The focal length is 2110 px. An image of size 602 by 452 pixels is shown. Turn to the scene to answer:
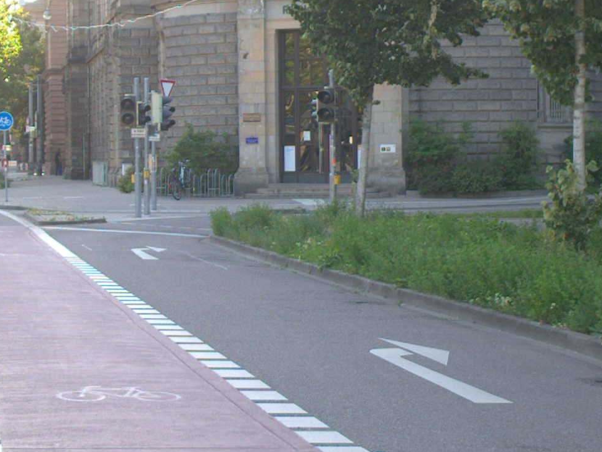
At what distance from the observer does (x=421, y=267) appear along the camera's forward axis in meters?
24.5

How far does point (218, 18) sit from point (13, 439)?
2410 inches

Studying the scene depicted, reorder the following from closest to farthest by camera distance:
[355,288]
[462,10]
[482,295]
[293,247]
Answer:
1. [482,295]
2. [355,288]
3. [293,247]
4. [462,10]

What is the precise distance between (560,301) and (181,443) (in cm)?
833

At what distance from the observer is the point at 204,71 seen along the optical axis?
72.5 meters

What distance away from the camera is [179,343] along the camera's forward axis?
1724cm

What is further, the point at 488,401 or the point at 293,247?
the point at 293,247

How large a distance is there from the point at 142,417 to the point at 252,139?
59044 millimetres

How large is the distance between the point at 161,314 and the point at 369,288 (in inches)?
234

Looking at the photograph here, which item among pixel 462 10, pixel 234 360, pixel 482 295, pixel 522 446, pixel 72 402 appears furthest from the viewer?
pixel 462 10

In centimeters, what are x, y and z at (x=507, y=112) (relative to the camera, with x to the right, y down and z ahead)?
(671, -366, 6919)

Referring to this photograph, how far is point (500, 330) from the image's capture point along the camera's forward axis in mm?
19804

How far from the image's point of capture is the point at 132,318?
19.9m

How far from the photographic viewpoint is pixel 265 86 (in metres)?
69.5

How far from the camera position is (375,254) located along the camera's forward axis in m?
27.1

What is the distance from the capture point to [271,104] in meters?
69.5

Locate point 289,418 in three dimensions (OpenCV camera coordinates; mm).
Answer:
(-66, 1123, 12417)

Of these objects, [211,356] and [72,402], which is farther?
[211,356]

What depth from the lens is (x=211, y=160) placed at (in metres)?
70.1

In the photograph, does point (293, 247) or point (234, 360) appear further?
point (293, 247)

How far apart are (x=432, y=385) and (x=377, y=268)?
40.3 feet

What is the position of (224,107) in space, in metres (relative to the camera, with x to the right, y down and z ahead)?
(-2.58, -3.99, 71.79)

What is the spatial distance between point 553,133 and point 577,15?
45.0 m
